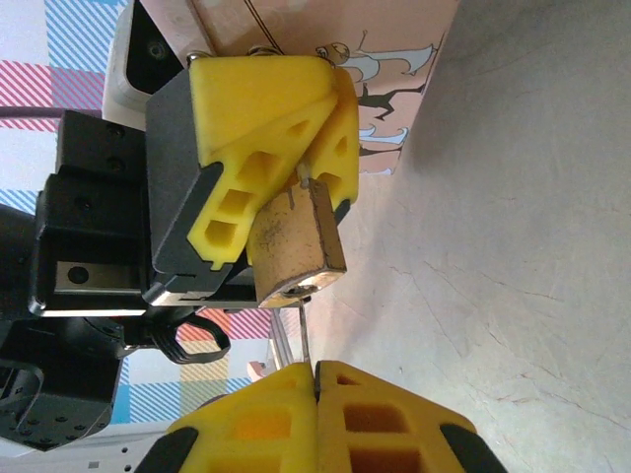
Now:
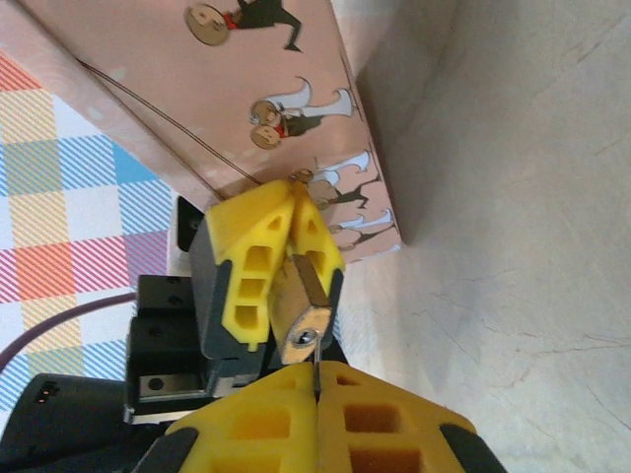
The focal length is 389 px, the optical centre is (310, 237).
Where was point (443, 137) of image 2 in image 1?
[521, 99]
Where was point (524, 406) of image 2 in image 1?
[505, 424]
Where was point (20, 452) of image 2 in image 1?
out of view
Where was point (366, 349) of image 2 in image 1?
hidden
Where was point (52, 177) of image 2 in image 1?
out of view
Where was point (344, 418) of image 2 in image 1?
on the gripper
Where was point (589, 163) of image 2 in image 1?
out of view
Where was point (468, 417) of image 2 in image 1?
[427, 392]
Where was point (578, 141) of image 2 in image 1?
out of view
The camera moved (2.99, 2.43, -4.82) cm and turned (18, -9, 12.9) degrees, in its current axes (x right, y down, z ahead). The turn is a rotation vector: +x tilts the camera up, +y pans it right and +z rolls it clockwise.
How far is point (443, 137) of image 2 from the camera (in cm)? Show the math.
Same point in image 1: (521, 99)
Lens distortion: small
Without the rotation = (521, 99) rotated by (-18, 9, -12.9) degrees = (562, 169)
Shift in x = 562 − 443 = 119 px
Pixels from centre = 562 − 310 = 252 px
Depth = (focal length × move right − pixels from centre × move ahead) / shift = (389 × 2.99 − 252 × (-4.82)) / 119 = (1163.11 − (-1214.64)) / 119 = 2377.75 / 119 = 20.0 cm
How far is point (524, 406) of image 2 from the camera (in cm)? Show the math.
Same point in image 1: (505, 424)
Lens distortion: small
Without the rotation = (505, 424) rotated by (-18, 9, -12.9) degrees = (720, 565)
Shift in x = 720 − 524 = 196 px
Pixels from centre = 720 − 310 = 410 px
Depth = (focal length × move right − pixels from centre × move ahead) / shift = (389 × 2.99 − 410 × (-4.82)) / 196 = (1163.11 − (-1976.2)) / 196 = 3139.31 / 196 = 16.0 cm
